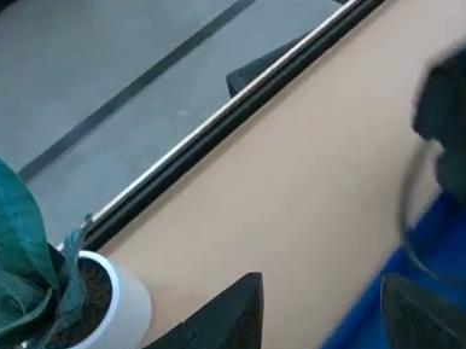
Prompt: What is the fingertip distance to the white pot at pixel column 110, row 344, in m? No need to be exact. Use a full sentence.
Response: From the end effector fingertips to the white pot at pixel column 110, row 344 it is 0.37 metres.

